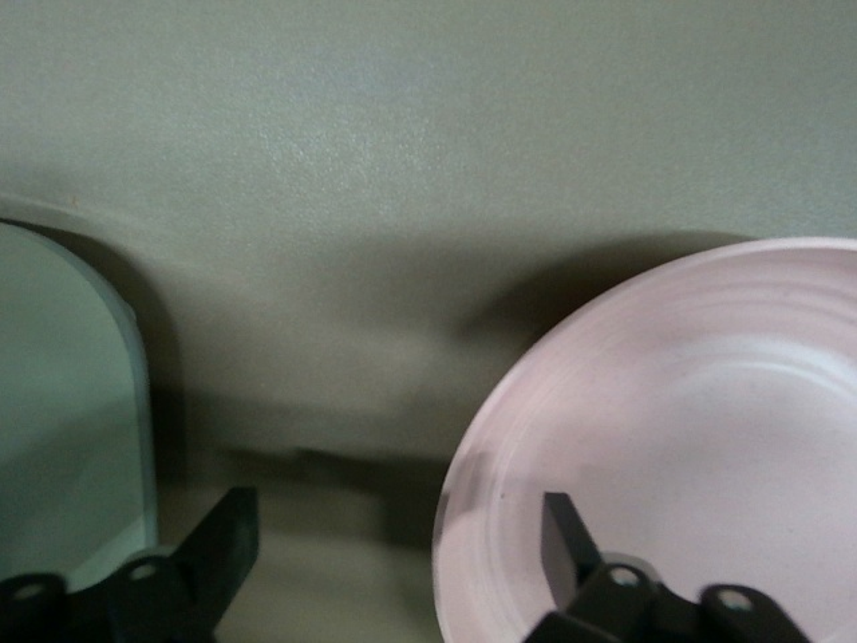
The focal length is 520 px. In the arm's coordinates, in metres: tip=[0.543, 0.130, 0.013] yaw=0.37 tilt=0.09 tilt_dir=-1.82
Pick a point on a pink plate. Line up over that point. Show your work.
Pink plate: at (696, 456)
Where the gripper would land: (406, 495)
Error right in the image ≈ 0.099 m
Error up in the image ≈ 0.015 m
Image right, in the arm's axes = (cos(yaw), sin(yaw)) = (cos(0.37), sin(0.37)) = (0.932, 0.362)
Image up, in the arm's axes = (-sin(yaw), cos(yaw)) = (-0.362, 0.932)
Move = error right · image right + error up · image up = 0.099 · (0.932, 0.362) + 0.015 · (-0.362, 0.932) = (0.087, 0.050) m
Target = tip + move = (0.543, 0.130) + (0.087, 0.050) = (0.630, 0.180) m
Distance to move = √(0.087² + 0.050²) = 0.100 m
Already lined up (within 0.02 m)? 0.100 ≥ 0.02, so no
